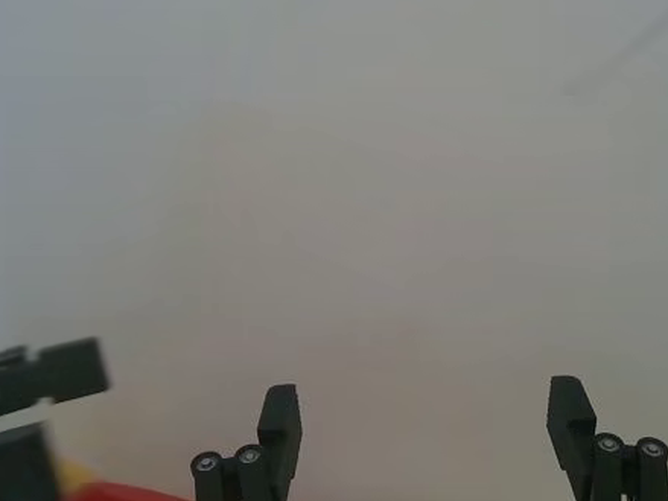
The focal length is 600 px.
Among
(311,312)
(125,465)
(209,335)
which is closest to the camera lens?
(311,312)

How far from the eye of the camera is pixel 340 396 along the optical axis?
0.431 metres

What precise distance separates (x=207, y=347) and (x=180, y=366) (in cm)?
3.3

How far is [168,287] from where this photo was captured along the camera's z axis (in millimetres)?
475

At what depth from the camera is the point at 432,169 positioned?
0.374 meters

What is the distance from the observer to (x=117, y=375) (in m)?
0.513

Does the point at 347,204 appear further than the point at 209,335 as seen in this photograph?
No

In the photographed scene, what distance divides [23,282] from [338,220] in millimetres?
300

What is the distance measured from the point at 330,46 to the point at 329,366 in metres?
0.217

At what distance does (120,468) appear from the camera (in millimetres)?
533

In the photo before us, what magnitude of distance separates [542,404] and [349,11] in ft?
0.912

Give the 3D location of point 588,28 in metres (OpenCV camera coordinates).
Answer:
(0.143, -0.125, 0.326)

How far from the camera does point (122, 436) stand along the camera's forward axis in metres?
0.525

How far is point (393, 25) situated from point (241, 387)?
0.925 ft

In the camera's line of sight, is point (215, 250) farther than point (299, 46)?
Yes

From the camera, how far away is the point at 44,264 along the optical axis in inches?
20.58

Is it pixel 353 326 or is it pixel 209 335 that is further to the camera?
pixel 209 335

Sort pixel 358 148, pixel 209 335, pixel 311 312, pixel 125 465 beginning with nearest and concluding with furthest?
pixel 358 148 → pixel 311 312 → pixel 209 335 → pixel 125 465

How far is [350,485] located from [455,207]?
22.2 cm

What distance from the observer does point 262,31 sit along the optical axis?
0.407 meters

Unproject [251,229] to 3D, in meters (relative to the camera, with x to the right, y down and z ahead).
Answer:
(-0.057, -0.015, 0.435)

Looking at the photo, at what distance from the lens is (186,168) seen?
0.448 meters

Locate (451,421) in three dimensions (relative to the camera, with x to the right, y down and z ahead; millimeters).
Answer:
(80, 116, 400)
